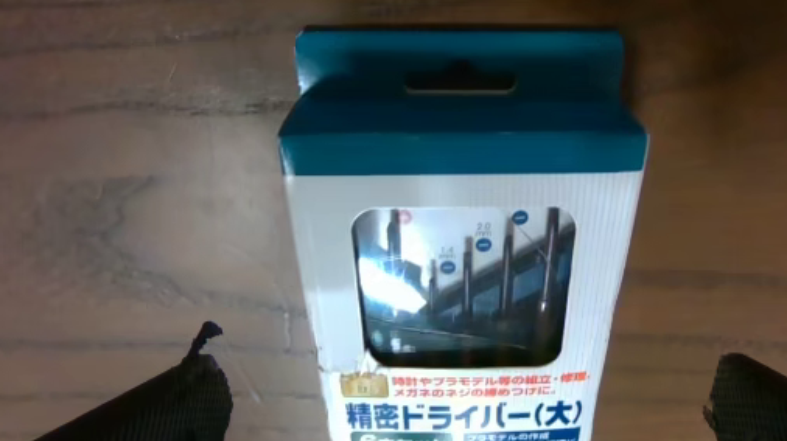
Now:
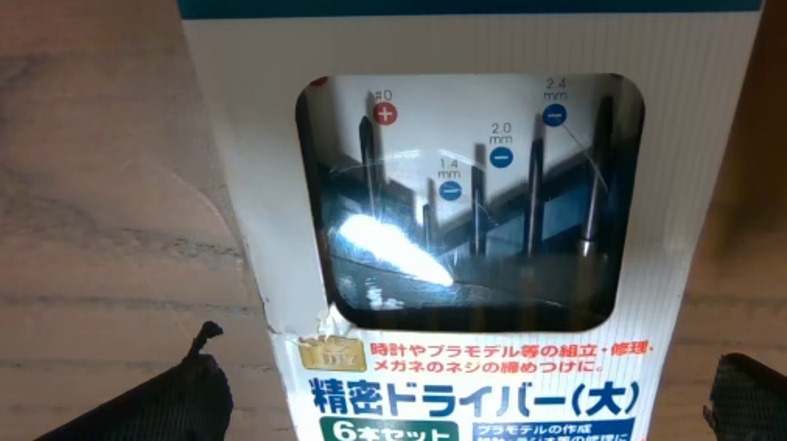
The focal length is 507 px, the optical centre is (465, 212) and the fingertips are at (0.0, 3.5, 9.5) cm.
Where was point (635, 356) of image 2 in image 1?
[578, 382]
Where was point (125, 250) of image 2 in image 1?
[199, 308]
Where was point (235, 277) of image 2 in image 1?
[282, 326]
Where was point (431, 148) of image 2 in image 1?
[435, 239]
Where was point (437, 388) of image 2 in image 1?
[439, 408]
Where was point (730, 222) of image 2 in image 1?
[644, 283]
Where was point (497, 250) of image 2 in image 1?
[481, 308]
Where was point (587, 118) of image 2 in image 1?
[541, 220]
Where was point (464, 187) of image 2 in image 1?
[457, 265]
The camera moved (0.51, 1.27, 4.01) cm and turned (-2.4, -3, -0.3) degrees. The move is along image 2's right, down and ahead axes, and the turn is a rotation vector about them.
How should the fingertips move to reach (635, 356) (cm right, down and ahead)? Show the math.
Match in image 1: (578, 382)
Lens distortion: small
Without the rotation = (578, 382) rotated by (2.4, 3, 0.3) degrees = (604, 361)
Disparity in x = 604 - 635 = -31 px
Pixels from centre = 604 - 465 = 139 px
Depth = (focal length · move right - pixels from centre · move ahead) / disparity = (507 · 0.51 - 139 · 4.01) / (-31) = (258.57 - 557.39) / (-31) = -298.82 / (-31) = 9.6 cm
Right of the camera = (x - centre x) · depth / focal length = (635 - 465) · 9.6 / 507 = 3.2 cm
Down from the camera = (y - centre y) · depth / focal length = (356 - 212) · 9.6 / 507 = 2.7 cm
Offset = (right, down, depth) - fingertips = (3.2, 2.7, 9.6) - (0.0, 3.5, 9.5) = (3.2, -0.8, 0.1) cm
Is that point where the fingertips would close? maybe
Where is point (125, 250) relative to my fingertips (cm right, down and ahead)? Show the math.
Match in image 1: (199, 308)
Lens distortion: small
Without the rotation = (199, 308) rotated by (2.4, 3, 0.3) degrees = (233, 283)
Disparity in x = 233 - 125 = 108 px
Pixels from centre = 233 - 465 = -232 px
Depth = (focal length · move right - pixels from centre · move ahead) / disparity = (507 · 0.51 - (-232) · 4.01) / 108 = (258.57 - (-930.32)) / 108 = 1188.89 / 108 = 11.0 cm
Right of the camera = (x - centre x) · depth / focal length = (125 - 465) · 11.0 / 507 = -7.4 cm
Down from the camera = (y - centre y) · depth / focal length = (250 - 212) · 11.0 / 507 = 0.8 cm
Offset = (right, down, depth) - fingertips = (-7.4, 0.8, 11.0) - (0.0, 3.5, 9.5) = (-7.4, -2.7, 1.5) cm
Is that point where the fingertips would close? no
